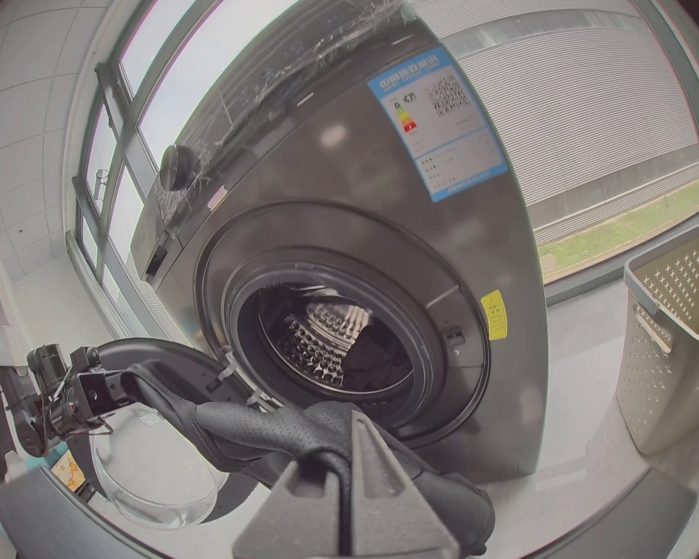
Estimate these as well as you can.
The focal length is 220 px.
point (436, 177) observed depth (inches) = 6.4
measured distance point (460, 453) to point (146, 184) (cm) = 184.6
